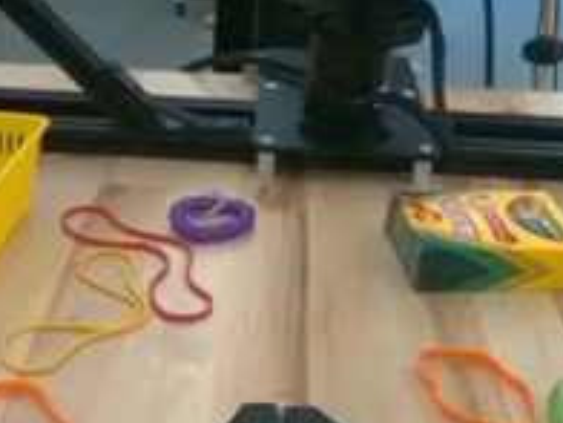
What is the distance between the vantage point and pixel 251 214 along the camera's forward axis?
59.0 centimetres

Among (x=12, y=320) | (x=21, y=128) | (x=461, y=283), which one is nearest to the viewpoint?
(x=12, y=320)

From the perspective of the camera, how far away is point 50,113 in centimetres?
69.4

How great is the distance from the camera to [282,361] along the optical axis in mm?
461

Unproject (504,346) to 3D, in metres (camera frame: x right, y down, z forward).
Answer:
(0.113, 0.070, 0.484)

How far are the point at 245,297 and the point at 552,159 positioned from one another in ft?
0.899

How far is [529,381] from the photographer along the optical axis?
46.0 cm

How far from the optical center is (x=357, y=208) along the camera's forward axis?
611 mm

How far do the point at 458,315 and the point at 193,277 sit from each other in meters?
0.146

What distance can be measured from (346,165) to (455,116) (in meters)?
0.106

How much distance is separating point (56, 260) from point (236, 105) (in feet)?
0.775

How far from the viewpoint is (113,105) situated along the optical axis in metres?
0.659

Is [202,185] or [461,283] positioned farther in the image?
[202,185]

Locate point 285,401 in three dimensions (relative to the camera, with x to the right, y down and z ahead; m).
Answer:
(0.001, 0.089, 0.433)

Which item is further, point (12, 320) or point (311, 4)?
point (311, 4)

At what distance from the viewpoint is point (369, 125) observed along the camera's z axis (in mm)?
665

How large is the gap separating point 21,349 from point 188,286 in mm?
103

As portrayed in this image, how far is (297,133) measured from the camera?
26.00 inches

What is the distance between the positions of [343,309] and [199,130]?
0.214 meters

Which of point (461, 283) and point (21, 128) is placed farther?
point (21, 128)

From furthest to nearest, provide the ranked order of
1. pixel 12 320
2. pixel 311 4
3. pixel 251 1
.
1. pixel 251 1
2. pixel 311 4
3. pixel 12 320

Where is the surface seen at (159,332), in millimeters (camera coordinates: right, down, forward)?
(-63, 62, 474)

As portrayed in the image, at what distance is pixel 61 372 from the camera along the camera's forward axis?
43.9 centimetres
